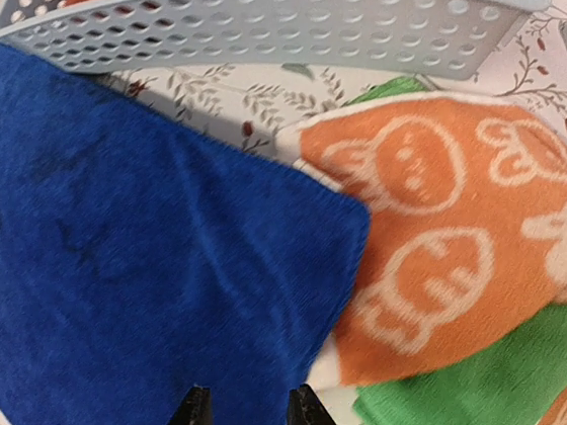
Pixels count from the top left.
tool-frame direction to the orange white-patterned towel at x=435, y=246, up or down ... up
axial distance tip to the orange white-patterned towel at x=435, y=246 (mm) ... 40
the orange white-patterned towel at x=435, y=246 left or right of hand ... right
